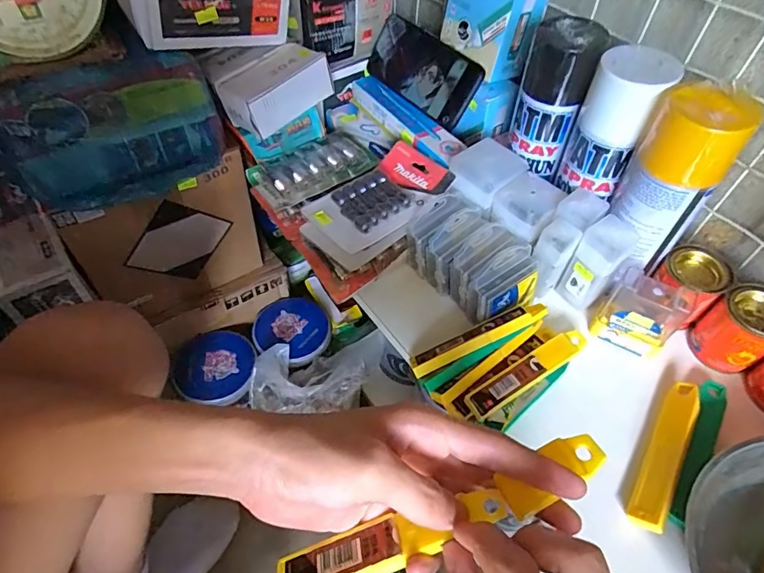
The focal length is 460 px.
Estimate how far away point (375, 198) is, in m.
0.477
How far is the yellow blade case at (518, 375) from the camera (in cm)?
41.4
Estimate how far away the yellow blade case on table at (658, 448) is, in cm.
37.8
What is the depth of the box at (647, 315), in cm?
42.6
